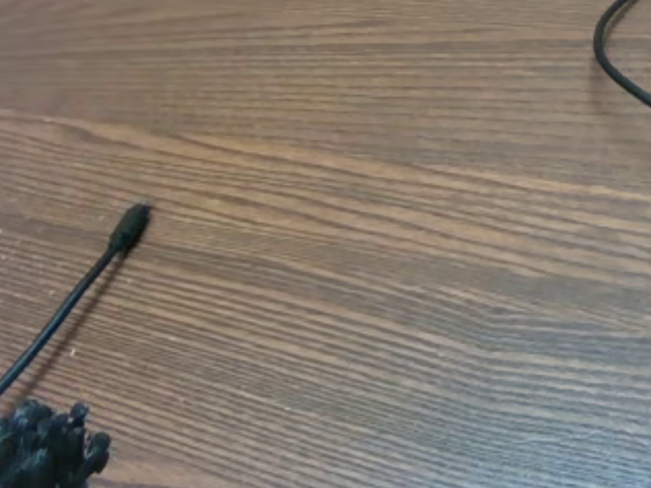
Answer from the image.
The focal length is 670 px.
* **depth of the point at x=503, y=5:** 40 cm
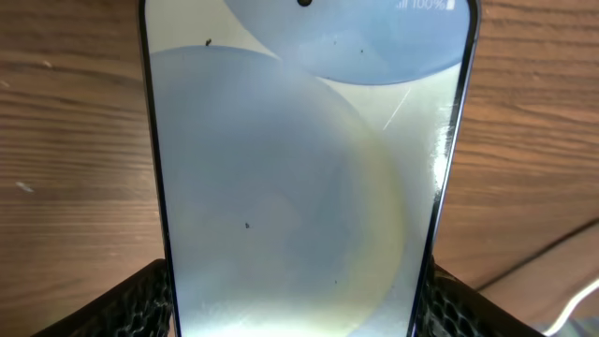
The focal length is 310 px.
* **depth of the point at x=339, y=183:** 8 cm
